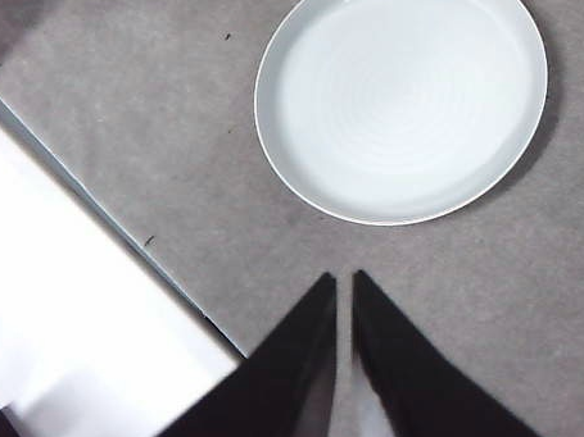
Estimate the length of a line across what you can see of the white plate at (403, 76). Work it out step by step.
True span ≈ 18.4 cm
Edges: (256, 90), (546, 90)
Span in the image = 546 - 256 = 290 px
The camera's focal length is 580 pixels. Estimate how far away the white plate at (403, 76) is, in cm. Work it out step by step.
Depth = focal length × true span / span in the image = 580 × 18.4 / 290 = 36.8 cm
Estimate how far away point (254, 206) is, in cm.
38.0
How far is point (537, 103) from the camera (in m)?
0.336
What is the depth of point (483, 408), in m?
0.073
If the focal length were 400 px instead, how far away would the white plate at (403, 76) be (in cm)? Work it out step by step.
Depth = focal length × true span / span in the image = 400 × 18.4 / 290 = 25.4 cm
